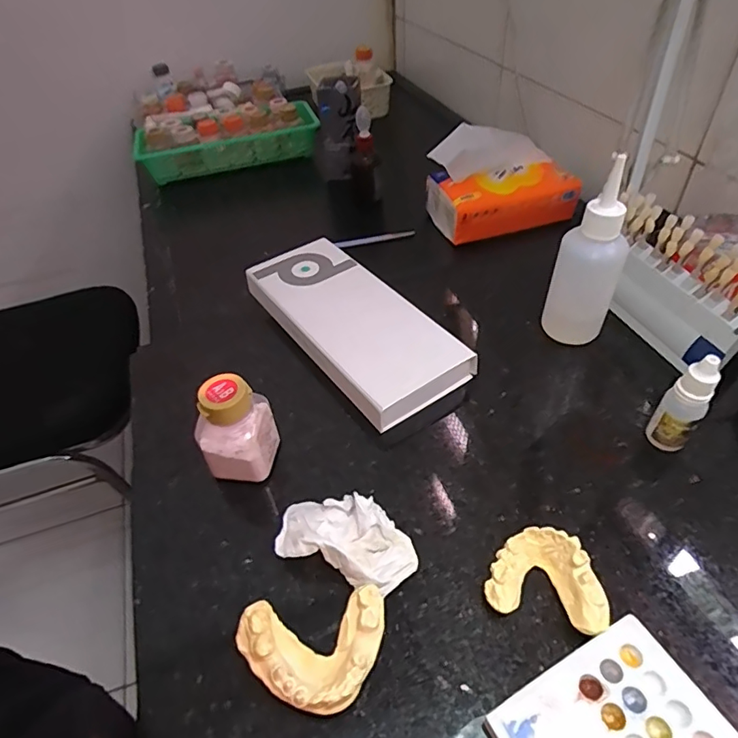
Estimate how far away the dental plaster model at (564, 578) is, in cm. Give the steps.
Endpoints: (483, 593), (606, 594)
Actual span ≈ 6.7 cm
Apparent span = √((606 − 483)² + (594 − 593)²) = 123 px
Focal length ≈ 510 px
Distance = focal length × actual span / apparent span = 510 × 6.7 / 123 = 27.8 cm
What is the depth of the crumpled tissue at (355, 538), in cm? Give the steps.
Endpoints: (286, 511), (418, 564)
Actual span ≈ 8.5 cm
Apparent span = √((418 − 286)² + (564 − 511)²) = 142 px
Distance = focal length × actual span / apparent span = 510 × 8.5 / 142 = 30.5 cm
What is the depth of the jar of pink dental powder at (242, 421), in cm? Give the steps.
Endpoints: (235, 373), (235, 481)
Actual span ≈ 7.1 cm
Apparent span = 481 − 373 = 108 px
Distance = focal length × actual span / apparent span = 510 × 7.1 / 108 = 33.5 cm
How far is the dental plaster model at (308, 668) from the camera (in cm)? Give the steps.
Endpoints: (235, 644), (381, 644)
Actual span ≈ 7.3 cm
Apparent span = 381 − 235 = 146 px
Distance = focal length × actual span / apparent span = 510 × 7.3 / 146 = 25.5 cm
